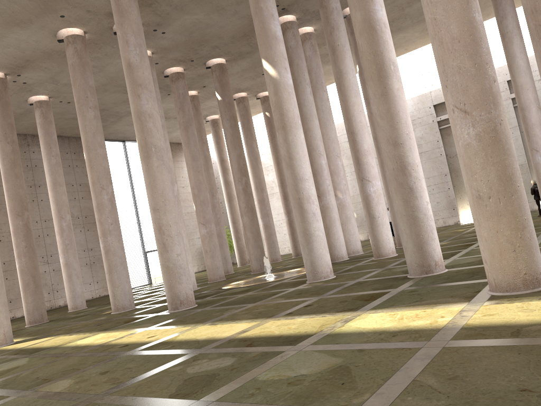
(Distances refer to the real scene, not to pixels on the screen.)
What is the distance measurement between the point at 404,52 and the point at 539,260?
23072 mm

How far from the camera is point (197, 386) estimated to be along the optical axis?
5.42 meters

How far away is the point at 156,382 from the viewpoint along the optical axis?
5993 mm

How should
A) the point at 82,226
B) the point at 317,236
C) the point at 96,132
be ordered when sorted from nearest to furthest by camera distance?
the point at 317,236 → the point at 96,132 → the point at 82,226

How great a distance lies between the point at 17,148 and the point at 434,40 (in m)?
17.9

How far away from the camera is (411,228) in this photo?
10.4 meters

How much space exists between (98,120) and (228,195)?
50.1 feet

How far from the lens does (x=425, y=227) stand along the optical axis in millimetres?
10311

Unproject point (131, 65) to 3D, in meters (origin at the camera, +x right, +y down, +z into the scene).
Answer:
(-4.10, -4.05, 13.84)

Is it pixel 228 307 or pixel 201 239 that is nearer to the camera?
pixel 228 307

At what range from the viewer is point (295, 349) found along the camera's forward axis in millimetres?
6191

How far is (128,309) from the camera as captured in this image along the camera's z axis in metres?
16.6

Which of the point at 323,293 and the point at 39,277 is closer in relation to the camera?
the point at 323,293

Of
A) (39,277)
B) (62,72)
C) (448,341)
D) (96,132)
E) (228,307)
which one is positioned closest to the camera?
(448,341)

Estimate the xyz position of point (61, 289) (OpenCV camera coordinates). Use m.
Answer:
(-12.39, 5.12, 27.79)

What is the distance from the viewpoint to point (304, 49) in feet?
70.1

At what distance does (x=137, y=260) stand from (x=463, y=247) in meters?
23.7

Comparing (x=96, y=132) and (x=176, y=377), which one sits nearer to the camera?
(x=176, y=377)

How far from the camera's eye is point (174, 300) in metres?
13.3

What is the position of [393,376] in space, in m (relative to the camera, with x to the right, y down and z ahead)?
(1.17, 1.64, 4.43)

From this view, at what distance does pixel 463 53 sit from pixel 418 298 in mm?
3977

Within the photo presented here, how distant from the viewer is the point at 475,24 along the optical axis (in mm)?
7025

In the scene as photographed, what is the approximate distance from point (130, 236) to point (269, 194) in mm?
10650
